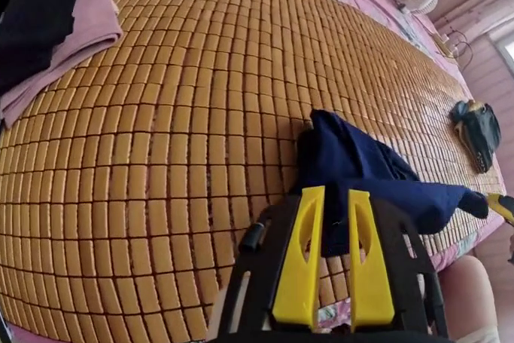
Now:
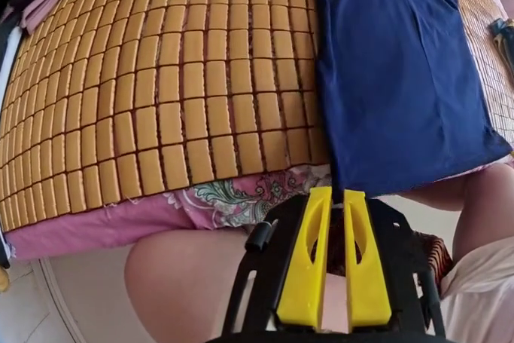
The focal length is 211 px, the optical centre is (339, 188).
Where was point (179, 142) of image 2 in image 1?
[159, 311]
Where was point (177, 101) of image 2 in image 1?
[152, 274]
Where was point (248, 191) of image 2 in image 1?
hidden
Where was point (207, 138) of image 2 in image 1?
[182, 308]
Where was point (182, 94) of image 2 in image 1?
[155, 268]
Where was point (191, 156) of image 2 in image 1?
[171, 323]
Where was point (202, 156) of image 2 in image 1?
[181, 323]
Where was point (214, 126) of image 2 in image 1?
[187, 298]
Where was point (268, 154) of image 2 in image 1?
hidden
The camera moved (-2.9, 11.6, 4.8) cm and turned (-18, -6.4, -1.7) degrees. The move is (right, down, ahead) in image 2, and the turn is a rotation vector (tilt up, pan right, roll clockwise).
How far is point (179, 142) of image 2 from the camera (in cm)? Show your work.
In image 1: (159, 311)
Lens distortion: too large to triangulate
Depth by eye ~ 16.7 cm
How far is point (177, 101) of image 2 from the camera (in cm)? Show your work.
In image 1: (152, 274)
Lens distortion: too large to triangulate
Depth by eye ~ 16.4 cm
